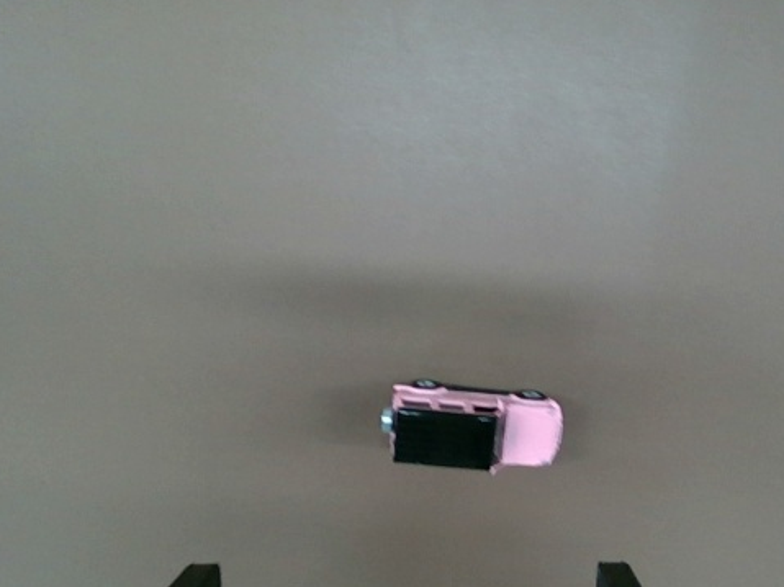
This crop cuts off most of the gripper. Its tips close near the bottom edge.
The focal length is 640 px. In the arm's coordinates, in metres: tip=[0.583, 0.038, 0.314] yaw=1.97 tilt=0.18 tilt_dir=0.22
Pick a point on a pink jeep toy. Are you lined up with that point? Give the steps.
Pink jeep toy: at (477, 430)
Where the gripper would land: (449, 308)
Error right in the picture ≈ 0.019 m
Error up in the picture ≈ -0.075 m
Picture right, in the arm's axes = (cos(yaw), sin(yaw)) = (cos(1.97), sin(1.97)) = (-0.389, 0.921)
Picture up, in the arm's axes = (-sin(yaw), cos(yaw)) = (-0.921, -0.389)
Move = error right × picture right + error up × picture up = 0.019 × (-0.389, 0.921) + (-0.075) × (-0.921, -0.389) = (0.062, 0.047) m
New position = tip + move = (0.583, 0.038) + (0.062, 0.047) = (0.645, 0.085) m
Distance to move = √(0.062² + 0.047²) = 0.078 m
Lined up (within 0.02 m)? 0.078 ≥ 0.02, so no
